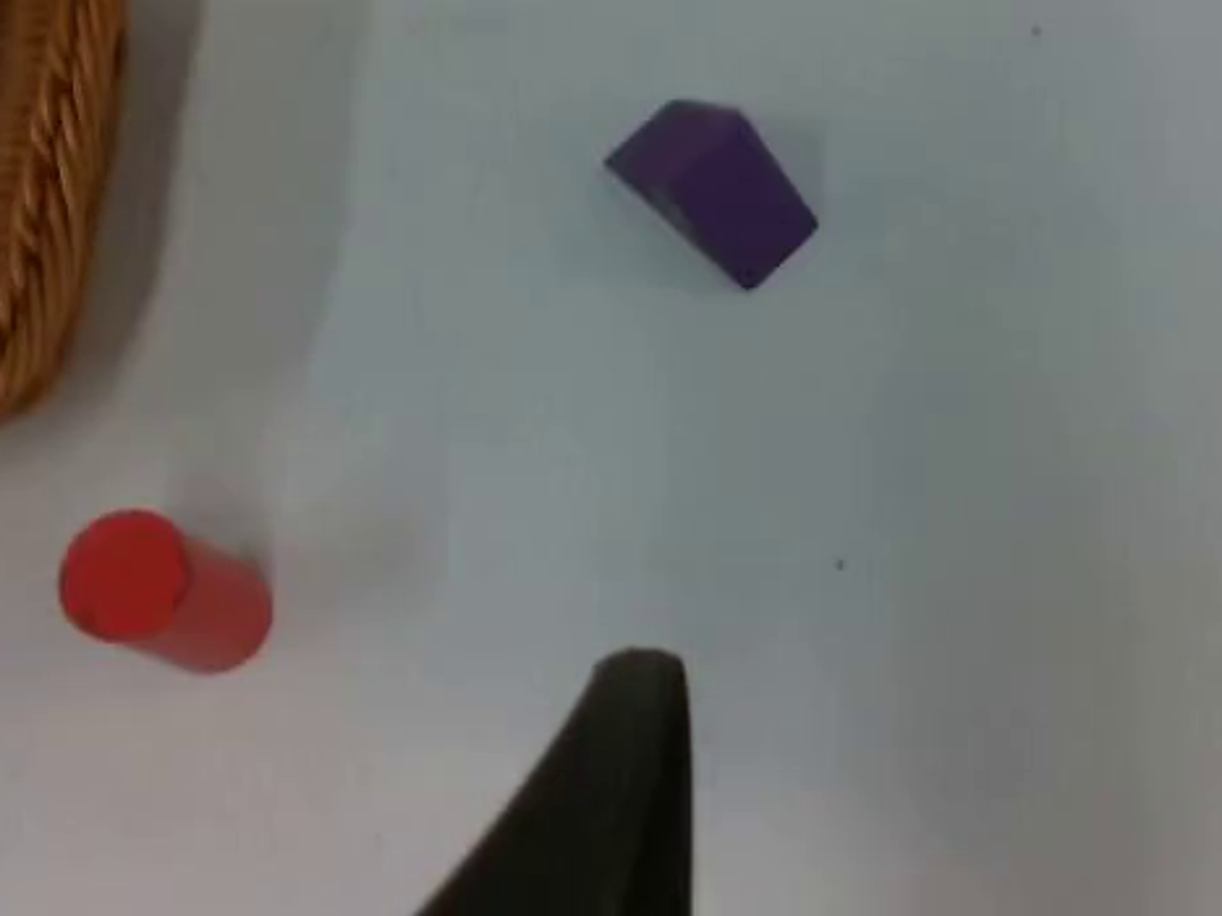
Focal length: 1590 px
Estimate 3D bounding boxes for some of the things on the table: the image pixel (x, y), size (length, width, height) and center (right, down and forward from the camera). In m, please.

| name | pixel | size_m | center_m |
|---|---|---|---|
| red cylinder | [134, 579] | [0.029, 0.028, 0.061] | [-0.101, 0.034, 0.395] |
| purple block | [705, 168] | [0.054, 0.032, 0.039] | [0.025, -0.073, 0.426] |

